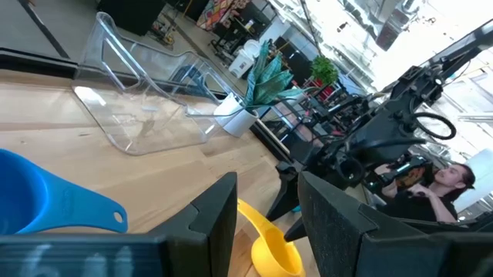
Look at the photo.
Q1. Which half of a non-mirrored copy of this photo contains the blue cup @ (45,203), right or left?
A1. Left

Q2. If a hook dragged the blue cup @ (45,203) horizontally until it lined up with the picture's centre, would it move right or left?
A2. Right

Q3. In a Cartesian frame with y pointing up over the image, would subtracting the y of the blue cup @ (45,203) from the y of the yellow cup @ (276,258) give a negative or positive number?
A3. Negative

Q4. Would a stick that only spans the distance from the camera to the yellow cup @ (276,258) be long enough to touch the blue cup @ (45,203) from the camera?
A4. Yes

